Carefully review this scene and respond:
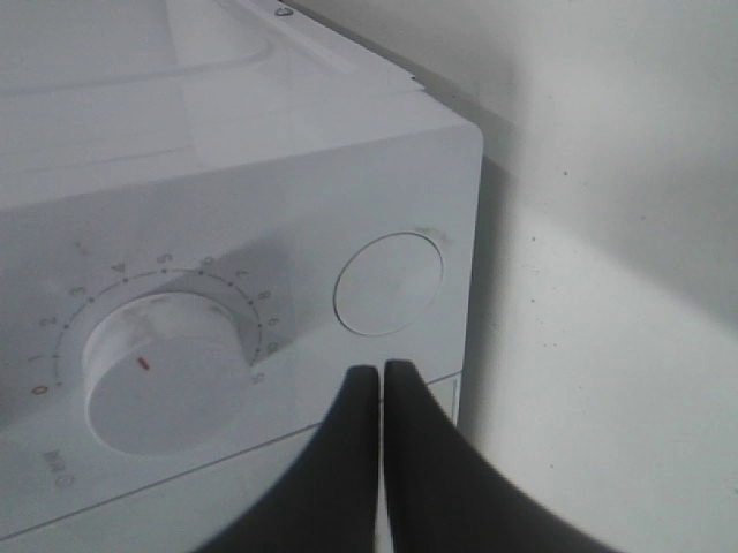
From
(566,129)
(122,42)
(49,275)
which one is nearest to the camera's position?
(49,275)

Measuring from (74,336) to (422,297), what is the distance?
0.094 m

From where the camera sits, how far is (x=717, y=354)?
4.91 inches

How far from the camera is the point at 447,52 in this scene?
0.198 metres

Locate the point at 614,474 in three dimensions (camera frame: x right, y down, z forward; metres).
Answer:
(0.068, 0.061, 0.163)

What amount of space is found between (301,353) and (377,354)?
0.026 m

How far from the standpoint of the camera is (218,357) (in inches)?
5.26

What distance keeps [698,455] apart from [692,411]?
1.1 centimetres

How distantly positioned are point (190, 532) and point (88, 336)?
0.083m

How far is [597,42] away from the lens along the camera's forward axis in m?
0.139

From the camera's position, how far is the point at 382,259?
0.531 ft

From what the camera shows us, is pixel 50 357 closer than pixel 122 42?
Yes

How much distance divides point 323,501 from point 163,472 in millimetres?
113

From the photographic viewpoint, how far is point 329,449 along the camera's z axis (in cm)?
8.4

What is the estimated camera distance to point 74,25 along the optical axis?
246mm

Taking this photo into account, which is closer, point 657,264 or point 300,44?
point 657,264

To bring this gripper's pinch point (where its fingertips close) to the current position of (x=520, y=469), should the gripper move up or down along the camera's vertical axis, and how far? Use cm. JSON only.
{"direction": "down", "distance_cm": 3.8}

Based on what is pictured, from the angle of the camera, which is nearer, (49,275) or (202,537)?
(49,275)

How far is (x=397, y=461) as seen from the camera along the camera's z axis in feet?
0.304

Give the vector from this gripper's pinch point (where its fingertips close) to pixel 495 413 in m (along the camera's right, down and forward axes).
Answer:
(0.042, 0.020, 0.101)

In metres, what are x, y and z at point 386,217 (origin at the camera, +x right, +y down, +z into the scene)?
(0.005, -0.010, 0.156)

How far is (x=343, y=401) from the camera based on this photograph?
100 millimetres

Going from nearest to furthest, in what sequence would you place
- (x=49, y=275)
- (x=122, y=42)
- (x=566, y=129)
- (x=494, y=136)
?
1. (x=49, y=275)
2. (x=566, y=129)
3. (x=494, y=136)
4. (x=122, y=42)

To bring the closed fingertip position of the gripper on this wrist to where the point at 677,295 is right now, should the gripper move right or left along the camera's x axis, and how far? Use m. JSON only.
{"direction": "right", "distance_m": 0.065}

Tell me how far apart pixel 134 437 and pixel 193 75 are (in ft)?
0.382

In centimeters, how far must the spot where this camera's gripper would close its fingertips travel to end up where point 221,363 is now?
4.6

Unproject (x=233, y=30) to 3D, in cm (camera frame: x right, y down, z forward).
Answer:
(-5.9, -9.7, 24.9)
